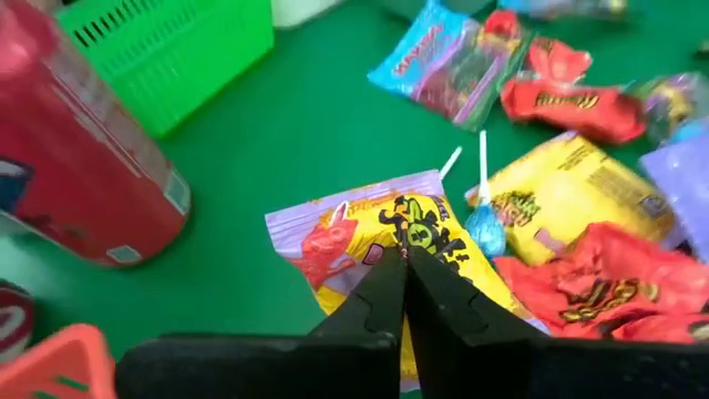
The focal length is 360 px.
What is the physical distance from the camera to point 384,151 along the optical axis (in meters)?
0.219

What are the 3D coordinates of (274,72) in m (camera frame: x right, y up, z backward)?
(-0.065, 0.102, -0.280)

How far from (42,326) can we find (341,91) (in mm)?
218

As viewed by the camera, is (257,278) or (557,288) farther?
(257,278)

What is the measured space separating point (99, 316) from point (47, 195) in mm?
73

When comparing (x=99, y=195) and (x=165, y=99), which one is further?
(x=165, y=99)

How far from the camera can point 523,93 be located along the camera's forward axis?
0.214 metres

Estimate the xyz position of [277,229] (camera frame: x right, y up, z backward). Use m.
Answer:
(-0.026, -0.009, -0.114)

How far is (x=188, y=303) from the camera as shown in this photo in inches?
6.91

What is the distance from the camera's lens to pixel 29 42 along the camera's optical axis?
0.115 meters

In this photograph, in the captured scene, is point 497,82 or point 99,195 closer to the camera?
point 99,195

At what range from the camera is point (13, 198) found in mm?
132

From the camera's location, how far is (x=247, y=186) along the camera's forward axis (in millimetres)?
215

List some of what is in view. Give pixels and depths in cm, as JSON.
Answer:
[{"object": "yellow-and-purple candy packet", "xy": [381, 239], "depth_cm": 10.9}, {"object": "blue-stick lollipop", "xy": [485, 222], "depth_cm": 16.6}]

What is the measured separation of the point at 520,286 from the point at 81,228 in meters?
0.186

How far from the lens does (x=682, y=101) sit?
0.611 feet

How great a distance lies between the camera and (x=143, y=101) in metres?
0.220

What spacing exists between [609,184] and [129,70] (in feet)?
0.868
